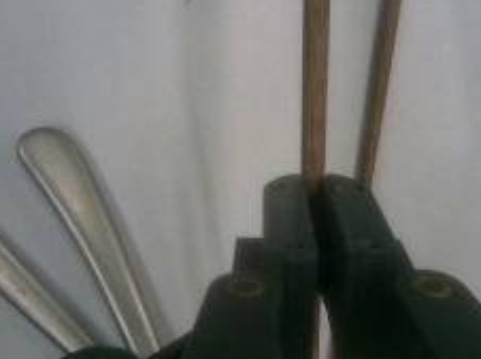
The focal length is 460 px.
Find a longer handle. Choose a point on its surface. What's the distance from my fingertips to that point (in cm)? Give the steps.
Where the fingertips would meet: pixel (308, 208), depth ≈ 11.2 cm
Longer handle: pixel (52, 156), depth ≈ 15.5 cm
Forward = object depth - fingertip depth = 15.5 - 11.2 = 4.3 cm
Right of the fingertips ≈ -8.3 cm
Down from the fingertips ≈ -1.5 cm
Distance = √(forward² + right² + down²) = √(4.3² + (-8.3)² + (-1.5)²) = 9.5 cm
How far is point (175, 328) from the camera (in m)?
0.170
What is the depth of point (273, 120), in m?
0.176
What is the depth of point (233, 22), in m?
0.173
